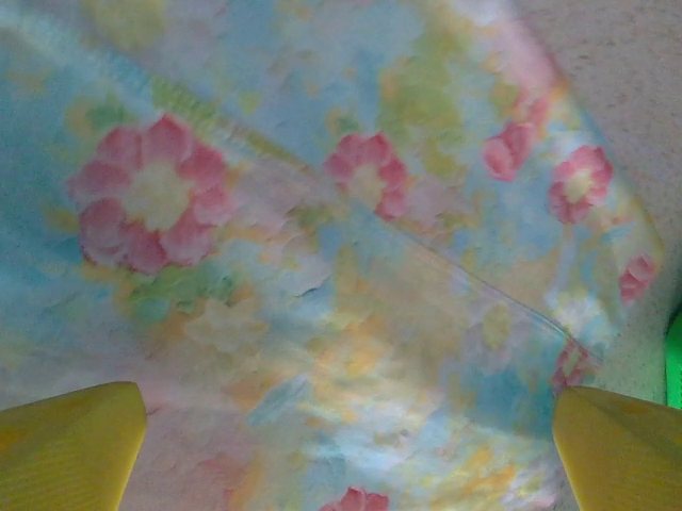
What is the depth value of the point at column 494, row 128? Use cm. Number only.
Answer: 20.6
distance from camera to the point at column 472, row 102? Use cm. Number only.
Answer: 19.5
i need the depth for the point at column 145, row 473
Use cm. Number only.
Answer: 14.8
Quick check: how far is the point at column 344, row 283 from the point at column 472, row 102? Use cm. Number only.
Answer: 10.6
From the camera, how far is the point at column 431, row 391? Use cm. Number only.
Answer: 18.9
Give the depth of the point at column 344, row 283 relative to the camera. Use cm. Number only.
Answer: 17.7
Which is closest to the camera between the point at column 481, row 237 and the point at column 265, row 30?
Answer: point at column 265, row 30
